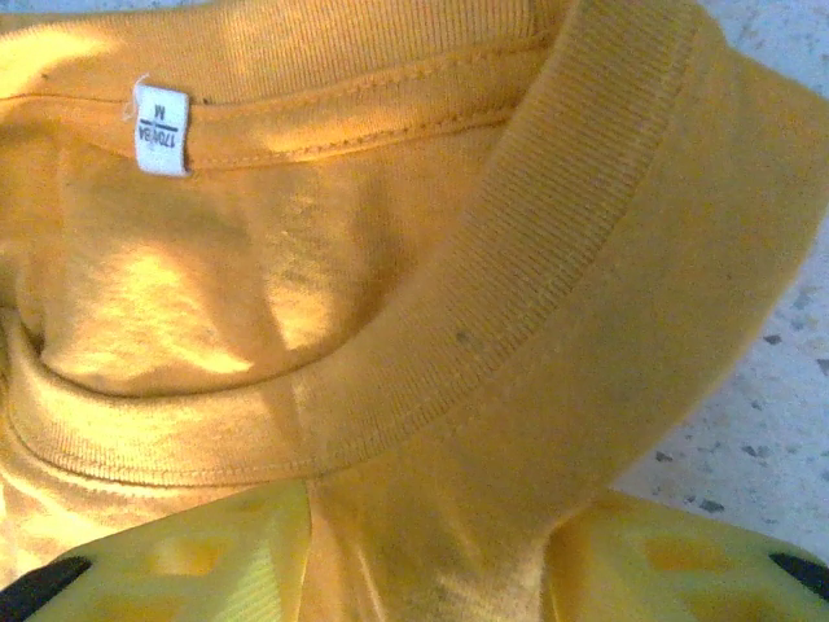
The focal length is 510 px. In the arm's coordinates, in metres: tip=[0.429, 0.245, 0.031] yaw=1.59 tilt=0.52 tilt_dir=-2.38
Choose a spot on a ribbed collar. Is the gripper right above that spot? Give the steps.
Ribbed collar: at (557, 261)
Going straight down, the gripper lands at: (424, 504)
Error right in the image ~ 0.024 m
Error up in the image ~ 0.044 m
Image right, in the arm's axes = (cos(yaw), sin(yaw)) = (cos(1.59), sin(1.59)) = (-0.019, 1.000)
Image up, in the arm's axes = (-sin(yaw), cos(yaw)) = (-1.000, -0.019)
Move = error right * image right + error up * image up = 0.024 * (-0.019, 1.000) + 0.044 * (-1.000, -0.019) = (-0.044, 0.023) m
New position = tip + move = (0.429, 0.245) + (-0.044, 0.023) = (0.385, 0.268) m
Distance to move = sqrt((-0.044)**2 + 0.023**2) = 0.050 m
Lined up (within 0.02 m)? 0.050 >= 0.02, so no
